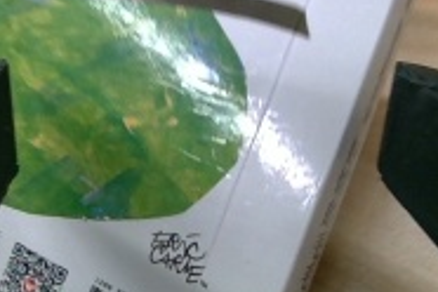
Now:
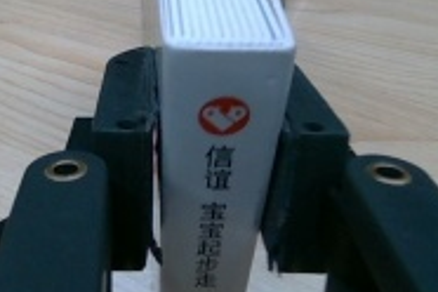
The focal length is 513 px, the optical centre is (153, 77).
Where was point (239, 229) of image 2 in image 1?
moved
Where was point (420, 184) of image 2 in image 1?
on the gripper
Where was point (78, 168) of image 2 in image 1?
on the gripper
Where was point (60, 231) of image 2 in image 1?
on the gripper
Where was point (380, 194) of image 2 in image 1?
on the gripper
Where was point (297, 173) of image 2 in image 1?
on the gripper
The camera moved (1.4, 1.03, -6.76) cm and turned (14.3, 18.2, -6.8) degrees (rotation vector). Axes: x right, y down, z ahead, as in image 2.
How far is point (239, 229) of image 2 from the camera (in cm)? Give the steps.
In image 1: it moved, so can't triangulate
Estimated depth ~ 8.6 cm
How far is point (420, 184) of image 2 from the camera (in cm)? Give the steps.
In image 1: it moves with the camera, so can't triangulate
Estimated depth ~ 6.9 cm
